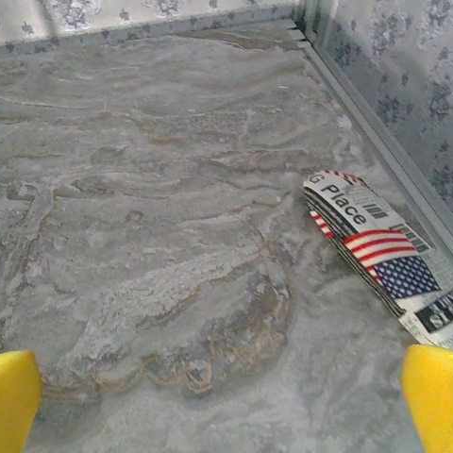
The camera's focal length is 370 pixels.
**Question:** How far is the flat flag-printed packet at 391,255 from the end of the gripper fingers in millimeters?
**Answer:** 197 mm.

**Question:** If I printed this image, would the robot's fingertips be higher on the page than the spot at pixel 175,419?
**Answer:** Yes.

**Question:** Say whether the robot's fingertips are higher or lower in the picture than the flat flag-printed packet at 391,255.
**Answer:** Lower.

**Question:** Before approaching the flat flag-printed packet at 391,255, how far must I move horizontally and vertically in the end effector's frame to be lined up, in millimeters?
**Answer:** 118 mm to the right and 52 mm down.

